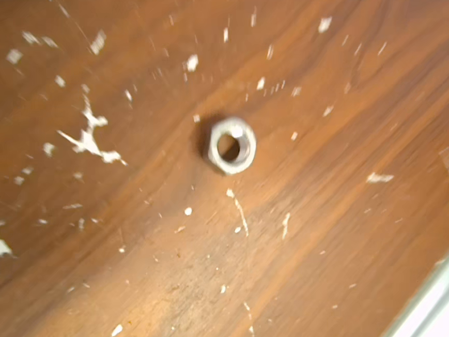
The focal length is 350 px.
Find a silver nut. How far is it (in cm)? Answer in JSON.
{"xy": [233, 140], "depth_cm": 17.7}
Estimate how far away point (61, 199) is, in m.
0.156
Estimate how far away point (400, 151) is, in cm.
21.9
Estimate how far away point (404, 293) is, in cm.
22.9
